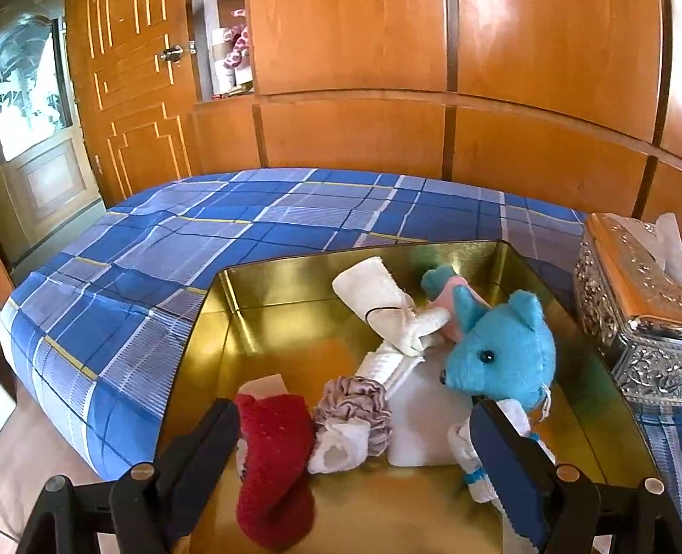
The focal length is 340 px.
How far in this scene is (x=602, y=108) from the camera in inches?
15.21

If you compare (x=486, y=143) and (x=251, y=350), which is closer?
(x=251, y=350)

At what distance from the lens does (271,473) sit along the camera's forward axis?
0.154m

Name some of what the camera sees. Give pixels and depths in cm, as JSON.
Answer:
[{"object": "bed", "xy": [181, 250], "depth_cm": 44.7}, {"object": "red sock", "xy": [275, 469], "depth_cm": 15.6}, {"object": "gold tin", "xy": [247, 321], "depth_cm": 31.2}]

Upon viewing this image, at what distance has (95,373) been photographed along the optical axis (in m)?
0.267

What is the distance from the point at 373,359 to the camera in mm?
219

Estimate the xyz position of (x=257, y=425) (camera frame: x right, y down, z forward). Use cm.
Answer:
(-4.8, 8.3, 17.3)

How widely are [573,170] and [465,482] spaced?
552mm

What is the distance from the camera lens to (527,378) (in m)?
0.169

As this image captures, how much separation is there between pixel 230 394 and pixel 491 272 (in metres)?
0.269

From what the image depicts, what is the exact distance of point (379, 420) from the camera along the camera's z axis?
0.563ft

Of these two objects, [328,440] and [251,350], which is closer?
[328,440]

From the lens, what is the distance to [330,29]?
49.5cm

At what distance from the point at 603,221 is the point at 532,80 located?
332 mm

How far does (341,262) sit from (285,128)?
1.527 feet

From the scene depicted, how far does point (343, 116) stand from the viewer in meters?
0.591

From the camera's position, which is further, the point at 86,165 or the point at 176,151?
the point at 86,165

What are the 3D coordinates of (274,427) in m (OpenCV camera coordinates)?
(-0.038, 0.083, 0.173)
